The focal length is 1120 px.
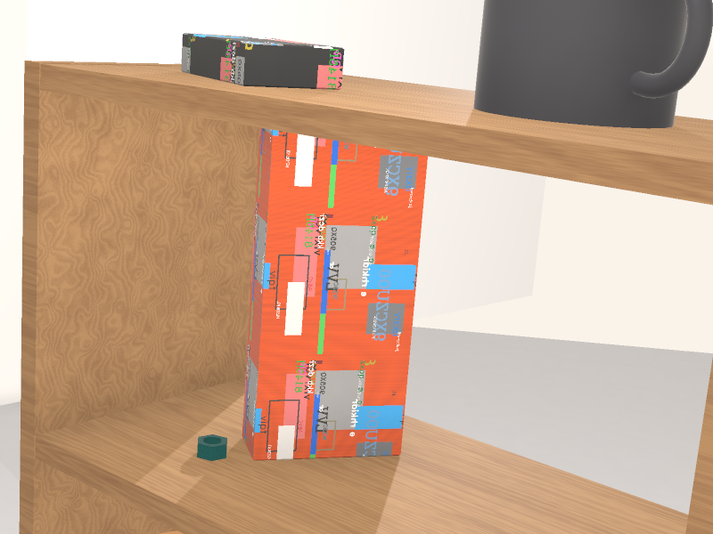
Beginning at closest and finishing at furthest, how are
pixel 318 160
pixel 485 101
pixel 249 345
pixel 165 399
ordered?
pixel 485 101
pixel 318 160
pixel 249 345
pixel 165 399

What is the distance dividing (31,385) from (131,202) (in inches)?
4.65

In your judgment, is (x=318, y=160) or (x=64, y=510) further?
(x=64, y=510)

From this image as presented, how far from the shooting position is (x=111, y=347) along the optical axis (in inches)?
25.95

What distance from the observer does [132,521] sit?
0.700 m

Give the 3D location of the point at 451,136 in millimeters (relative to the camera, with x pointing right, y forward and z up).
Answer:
(36, 425, 50)

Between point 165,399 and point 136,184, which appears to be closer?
point 136,184

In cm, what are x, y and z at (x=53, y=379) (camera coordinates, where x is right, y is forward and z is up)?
(-17.1, 63.1, -6.4)

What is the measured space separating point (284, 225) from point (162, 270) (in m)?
0.121

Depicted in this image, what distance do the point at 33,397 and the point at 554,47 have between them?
34.9 centimetres

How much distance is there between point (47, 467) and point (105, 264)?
0.396ft

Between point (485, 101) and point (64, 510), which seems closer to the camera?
point (485, 101)

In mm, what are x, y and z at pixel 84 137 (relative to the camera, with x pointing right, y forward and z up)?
(-149, 614, 71)

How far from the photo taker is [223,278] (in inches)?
28.33

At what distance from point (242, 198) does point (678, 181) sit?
39.3 centimetres

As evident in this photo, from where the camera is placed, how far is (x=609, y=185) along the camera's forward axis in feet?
1.264

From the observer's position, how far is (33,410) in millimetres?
626

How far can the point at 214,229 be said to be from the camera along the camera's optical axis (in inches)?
27.74

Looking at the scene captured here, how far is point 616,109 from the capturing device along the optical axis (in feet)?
1.532

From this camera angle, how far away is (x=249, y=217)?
72.8 cm

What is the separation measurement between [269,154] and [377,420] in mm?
163

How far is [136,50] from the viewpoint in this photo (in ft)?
8.021

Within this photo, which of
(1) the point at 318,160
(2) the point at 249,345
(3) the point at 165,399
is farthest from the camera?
(3) the point at 165,399
